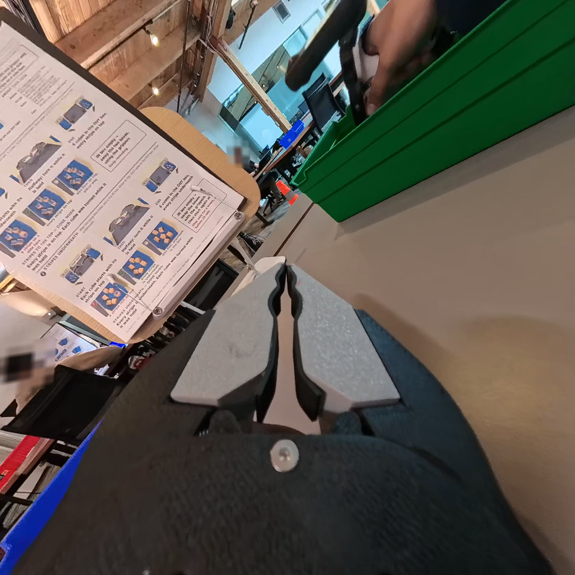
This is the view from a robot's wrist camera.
the board stand at pixel (109, 202) camera depth = 363 millimetres
the green bin at pixel (435, 149) camera depth = 263 millimetres
the beige table at pixel (451, 280) camera depth = 184 millimetres
pixel (467, 347) camera depth = 147 millimetres
the orange cone at pixel (287, 194) camera depth = 1967 millimetres
pixel (94, 387) camera depth = 1674 millimetres
depth at pixel (343, 174) = 323 millimetres
